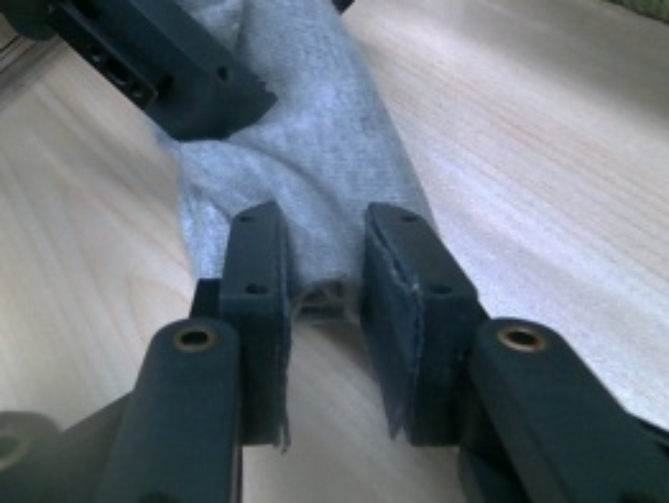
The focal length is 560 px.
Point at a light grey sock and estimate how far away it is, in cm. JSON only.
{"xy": [317, 159], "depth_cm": 9.7}
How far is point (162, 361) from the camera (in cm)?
6.1
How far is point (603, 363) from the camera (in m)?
0.100
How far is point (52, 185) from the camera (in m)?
0.162
